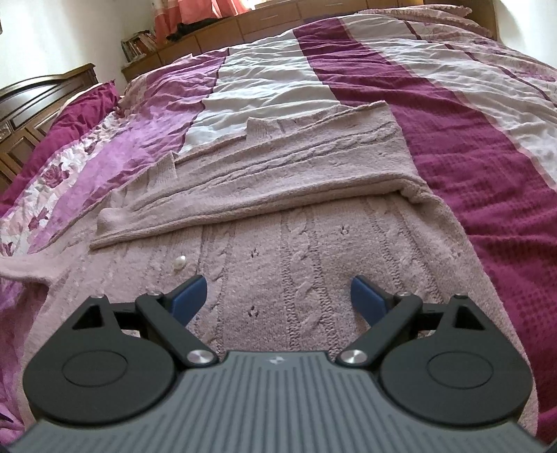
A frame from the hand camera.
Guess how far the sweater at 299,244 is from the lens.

Roughly 18.8 cm

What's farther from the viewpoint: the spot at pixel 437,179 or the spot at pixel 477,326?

The spot at pixel 437,179

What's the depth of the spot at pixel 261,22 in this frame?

Roughly 173.7 cm

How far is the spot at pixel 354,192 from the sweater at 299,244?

Roughly 6.3 cm

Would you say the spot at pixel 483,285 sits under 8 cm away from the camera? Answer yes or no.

No

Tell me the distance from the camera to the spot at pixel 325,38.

Roughly 73.5 cm

